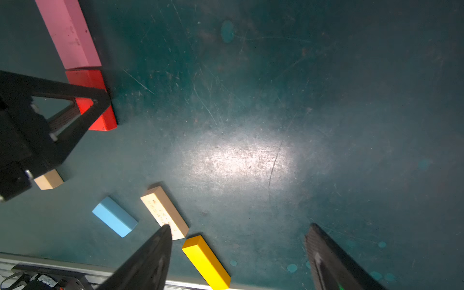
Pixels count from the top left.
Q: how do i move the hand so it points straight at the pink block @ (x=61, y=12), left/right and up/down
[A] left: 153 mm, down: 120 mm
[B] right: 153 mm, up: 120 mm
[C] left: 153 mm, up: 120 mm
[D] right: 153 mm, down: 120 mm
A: [C]
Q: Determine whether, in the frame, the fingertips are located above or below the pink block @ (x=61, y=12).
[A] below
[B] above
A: [A]
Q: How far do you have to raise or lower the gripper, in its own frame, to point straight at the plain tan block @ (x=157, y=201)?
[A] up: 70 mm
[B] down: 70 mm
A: [B]
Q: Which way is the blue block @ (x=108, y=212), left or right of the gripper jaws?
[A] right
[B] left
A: [B]
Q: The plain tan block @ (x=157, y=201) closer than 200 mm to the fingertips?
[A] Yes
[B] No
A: [A]
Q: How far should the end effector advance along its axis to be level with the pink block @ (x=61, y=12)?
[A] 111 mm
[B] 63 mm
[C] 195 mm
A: [A]
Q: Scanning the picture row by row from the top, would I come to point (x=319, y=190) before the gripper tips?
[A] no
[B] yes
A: [B]
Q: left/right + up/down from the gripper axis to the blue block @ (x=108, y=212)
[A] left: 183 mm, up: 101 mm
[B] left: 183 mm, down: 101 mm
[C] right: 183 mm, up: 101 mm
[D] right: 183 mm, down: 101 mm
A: [B]
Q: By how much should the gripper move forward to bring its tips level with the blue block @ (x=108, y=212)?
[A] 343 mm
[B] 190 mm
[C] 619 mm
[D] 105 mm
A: [D]
